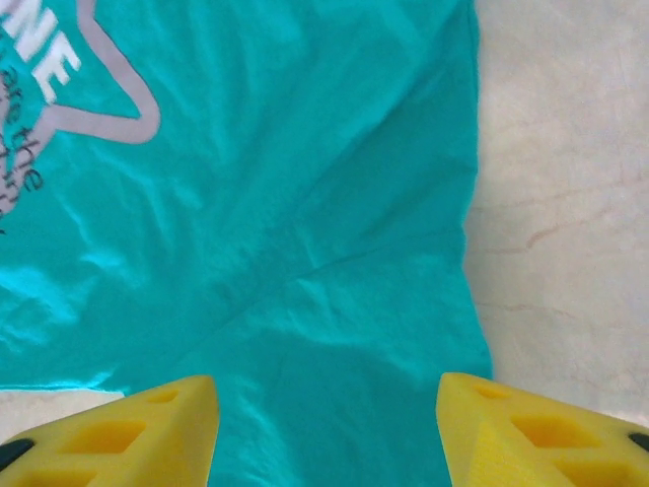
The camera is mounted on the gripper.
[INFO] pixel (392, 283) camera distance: 14.9 cm
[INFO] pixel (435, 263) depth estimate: 14.2 cm
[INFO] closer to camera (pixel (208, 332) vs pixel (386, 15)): pixel (386, 15)
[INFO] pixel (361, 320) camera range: 15.6 cm
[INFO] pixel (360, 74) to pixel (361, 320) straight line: 9.3 cm
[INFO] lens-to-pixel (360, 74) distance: 14.9 cm
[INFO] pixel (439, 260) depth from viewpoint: 14.1 cm
